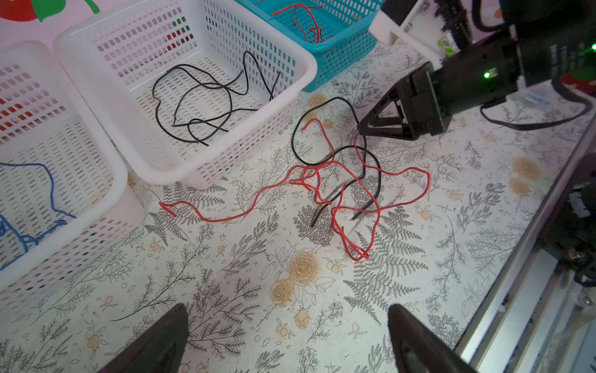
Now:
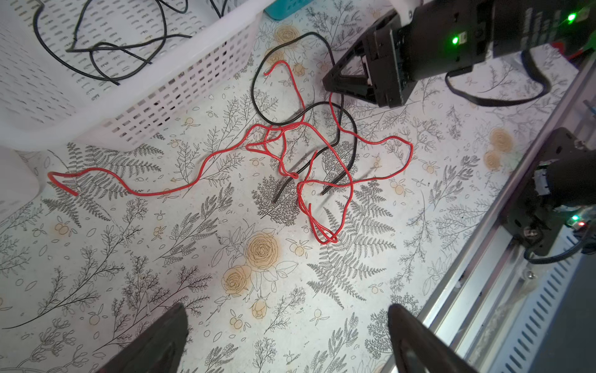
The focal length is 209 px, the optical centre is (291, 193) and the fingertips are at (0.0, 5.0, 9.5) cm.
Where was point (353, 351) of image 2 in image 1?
[393, 369]
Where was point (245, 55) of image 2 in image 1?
[287, 117]
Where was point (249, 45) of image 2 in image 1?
[291, 110]
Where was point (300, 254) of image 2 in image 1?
[336, 271]
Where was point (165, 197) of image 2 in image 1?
[227, 222]
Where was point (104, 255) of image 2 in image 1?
[182, 267]
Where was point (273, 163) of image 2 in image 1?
[310, 195]
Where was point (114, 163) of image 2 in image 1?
[192, 198]
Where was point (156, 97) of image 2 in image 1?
[230, 149]
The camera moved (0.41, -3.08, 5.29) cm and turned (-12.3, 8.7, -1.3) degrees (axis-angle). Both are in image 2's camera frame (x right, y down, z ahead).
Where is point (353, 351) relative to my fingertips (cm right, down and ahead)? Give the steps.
Same point in image 1: (393, 369)
Lens distortion: small
With the camera's turn undone = (393, 369) rotated by (12.3, -8.7, 1.3) degrees = (343, 298)
Parallax in y = 298 - 351 = -53 px
Pixels from centre = 298 - 193 = 105 px
Depth = (focal length * move down - pixels from centre * move ahead) / parallax = (209 * (-3.08) - 105 * 5.29) / (-53) = (-643.72 - 555.45) / (-53) = -1199.17 / (-53) = 22.6 cm
Right of the camera: about 6.8 cm
Down from the camera: about 16.0 cm
From the fingertips = (right, down, depth) - fingertips = (6.8, 16.0, 22.6) - (0.0, 5.0, 9.5) = (6.8, 11.0, 13.1) cm
If I closed now, would that point be between the fingertips? no
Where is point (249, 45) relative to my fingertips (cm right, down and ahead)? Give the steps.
Same point in image 1: (291, 110)
Lens distortion: small
With the camera's turn undone = (291, 110) rotated by (12.3, -8.7, 1.3) degrees = (260, 50)
Parallax in x = 260 - 249 = 11 px
Pixels from centre = 260 - 291 = -31 px
Depth = (focal length * move right - pixels from centre * move ahead) / parallax = (209 * 0.41 - (-31) * 5.29) / 11 = (85.69 - (-163.99)) / 11 = 249.68 / 11 = 22.7 cm
Right of the camera: about -4.5 cm
Down from the camera: about -15.1 cm
From the fingertips = (right, down, depth) - fingertips = (-4.5, -15.1, 22.7) - (0.0, 5.0, 9.5) = (-4.5, -20.1, 13.2) cm
If I closed now, would that point be between the fingertips? no
